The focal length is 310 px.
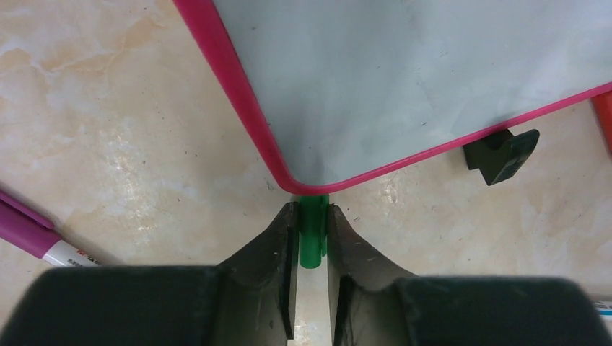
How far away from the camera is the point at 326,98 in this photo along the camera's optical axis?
0.081 meters

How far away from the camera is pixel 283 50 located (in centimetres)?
6.5

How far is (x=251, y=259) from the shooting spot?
0.084 m

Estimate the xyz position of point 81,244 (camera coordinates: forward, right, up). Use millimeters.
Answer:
(143, -107, -33)

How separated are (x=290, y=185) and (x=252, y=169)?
0.036 m

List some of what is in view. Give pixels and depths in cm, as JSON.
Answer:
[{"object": "purple marker", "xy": [29, 238], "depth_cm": 13.0}, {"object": "short green cylinder", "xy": [313, 244], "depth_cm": 14.4}]

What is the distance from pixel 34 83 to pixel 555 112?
0.787 feet

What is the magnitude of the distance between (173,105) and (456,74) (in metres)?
0.111

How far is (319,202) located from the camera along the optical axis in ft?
0.462

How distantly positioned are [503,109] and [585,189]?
10.1 centimetres

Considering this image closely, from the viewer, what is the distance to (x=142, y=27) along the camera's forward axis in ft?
0.410

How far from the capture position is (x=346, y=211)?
15.6cm

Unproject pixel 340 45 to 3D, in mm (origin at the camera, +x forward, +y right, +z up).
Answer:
(68, 6, 28)

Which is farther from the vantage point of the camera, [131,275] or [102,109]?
[102,109]

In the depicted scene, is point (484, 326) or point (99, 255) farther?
point (99, 255)

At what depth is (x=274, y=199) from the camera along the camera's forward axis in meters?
0.150

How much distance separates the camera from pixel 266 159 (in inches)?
3.83

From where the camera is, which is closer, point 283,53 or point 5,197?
point 283,53
